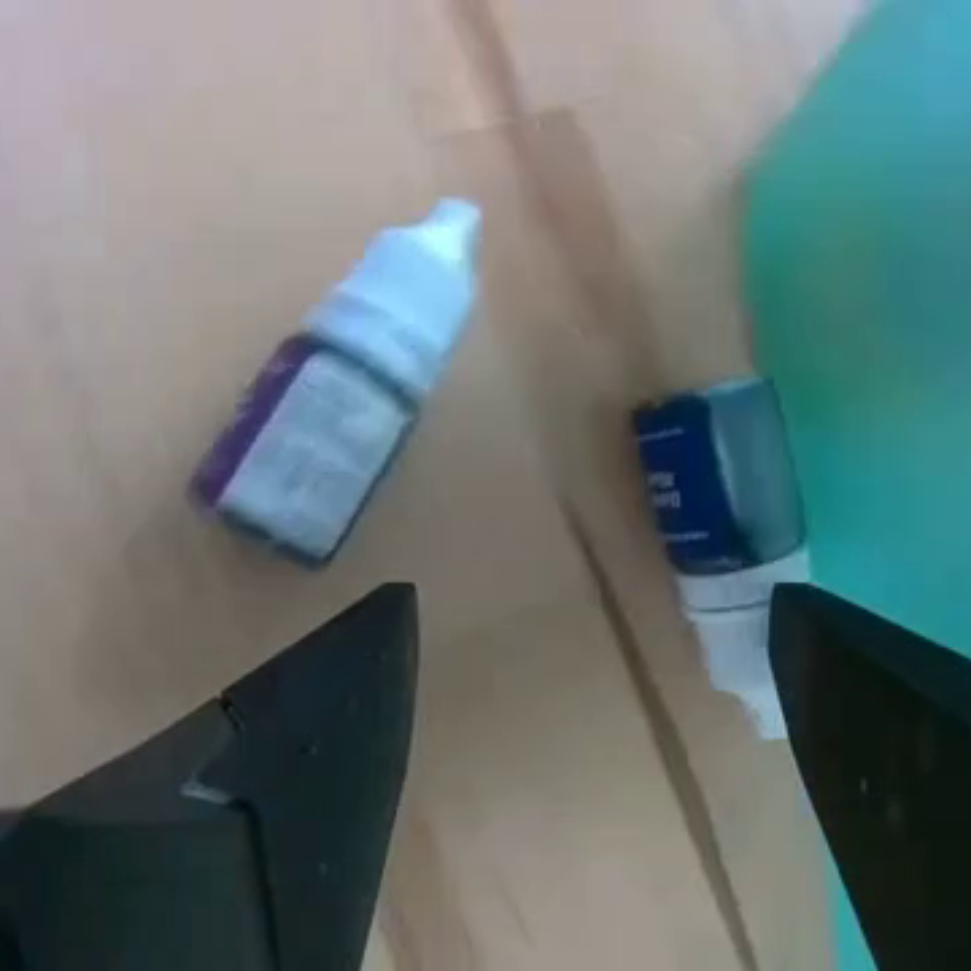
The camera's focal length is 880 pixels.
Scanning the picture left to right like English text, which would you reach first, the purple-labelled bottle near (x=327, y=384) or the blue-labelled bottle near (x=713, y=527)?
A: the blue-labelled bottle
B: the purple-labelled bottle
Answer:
B
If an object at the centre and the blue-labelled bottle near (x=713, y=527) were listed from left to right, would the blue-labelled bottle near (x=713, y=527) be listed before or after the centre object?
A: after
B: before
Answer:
A
